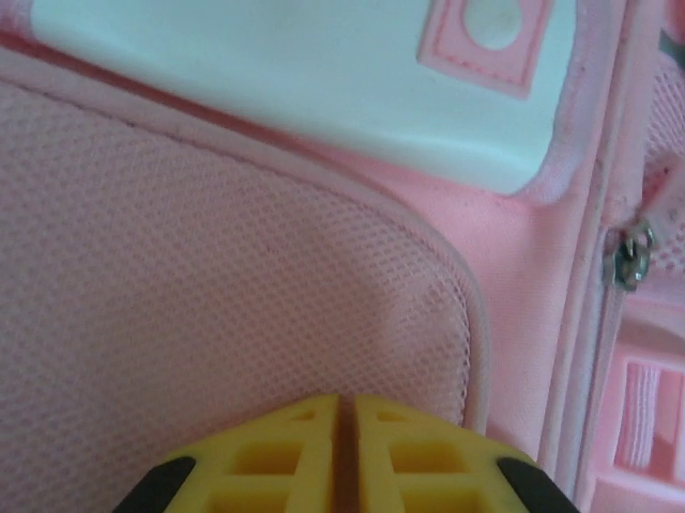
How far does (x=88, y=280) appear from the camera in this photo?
7.3cm

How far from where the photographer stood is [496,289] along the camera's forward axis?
0.095 metres

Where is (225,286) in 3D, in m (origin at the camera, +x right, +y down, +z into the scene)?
(-0.021, 0.005, 0.078)

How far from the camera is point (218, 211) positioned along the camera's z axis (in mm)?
79

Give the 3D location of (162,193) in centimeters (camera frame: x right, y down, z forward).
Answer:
(-3.2, -1.2, 7.6)

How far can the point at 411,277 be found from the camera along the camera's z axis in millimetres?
87

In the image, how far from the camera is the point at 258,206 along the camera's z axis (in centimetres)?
8.1

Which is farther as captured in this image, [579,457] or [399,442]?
[579,457]

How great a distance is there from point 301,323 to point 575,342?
2.38 inches

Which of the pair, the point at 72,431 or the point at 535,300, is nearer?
the point at 72,431

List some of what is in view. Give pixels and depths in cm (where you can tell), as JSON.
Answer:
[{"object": "pale reflective strip", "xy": [301, 75], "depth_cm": 7.5}, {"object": "pink mesh pocket", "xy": [214, 268]}]

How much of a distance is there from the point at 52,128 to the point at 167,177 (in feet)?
0.066

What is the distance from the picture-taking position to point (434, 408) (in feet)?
0.279

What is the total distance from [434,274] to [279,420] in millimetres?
41

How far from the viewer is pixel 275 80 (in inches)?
2.94

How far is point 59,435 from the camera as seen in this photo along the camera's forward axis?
0.231 ft
